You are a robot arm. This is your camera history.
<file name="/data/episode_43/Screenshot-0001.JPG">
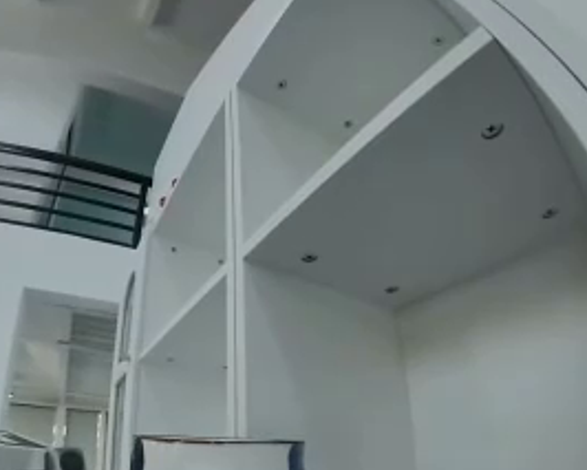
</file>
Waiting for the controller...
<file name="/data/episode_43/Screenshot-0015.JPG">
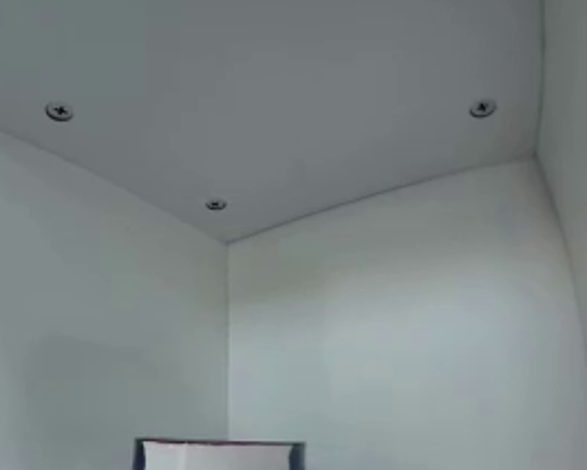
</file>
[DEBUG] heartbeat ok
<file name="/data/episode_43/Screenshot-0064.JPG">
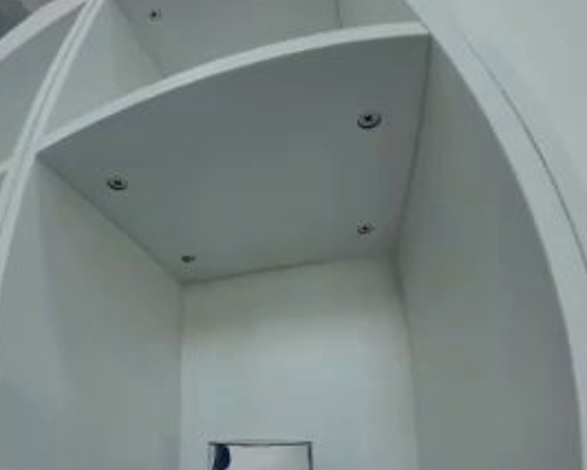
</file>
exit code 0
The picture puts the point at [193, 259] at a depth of 0.35 meters.
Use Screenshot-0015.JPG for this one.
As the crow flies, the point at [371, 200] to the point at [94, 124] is 0.19 meters.
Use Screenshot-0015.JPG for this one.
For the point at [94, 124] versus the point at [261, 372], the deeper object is the point at [261, 372].
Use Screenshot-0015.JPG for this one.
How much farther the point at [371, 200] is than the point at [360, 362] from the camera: 0.05 meters.
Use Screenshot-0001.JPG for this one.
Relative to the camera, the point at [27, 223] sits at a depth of 2.08 meters.
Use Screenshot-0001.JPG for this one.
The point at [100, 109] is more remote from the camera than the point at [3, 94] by 0.73 meters.
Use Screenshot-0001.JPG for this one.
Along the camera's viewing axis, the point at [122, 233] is 2.53 meters out.
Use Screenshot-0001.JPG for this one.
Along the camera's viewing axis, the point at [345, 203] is 0.27 meters out.
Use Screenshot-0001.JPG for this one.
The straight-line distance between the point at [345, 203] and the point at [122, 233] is 2.66 meters.
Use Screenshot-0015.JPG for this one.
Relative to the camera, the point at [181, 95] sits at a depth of 0.17 meters.
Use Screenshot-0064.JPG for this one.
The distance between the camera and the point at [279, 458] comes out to 0.17 meters.
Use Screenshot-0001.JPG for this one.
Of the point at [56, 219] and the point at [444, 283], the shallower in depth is the point at [444, 283].
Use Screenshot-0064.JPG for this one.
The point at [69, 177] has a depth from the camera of 0.22 meters.
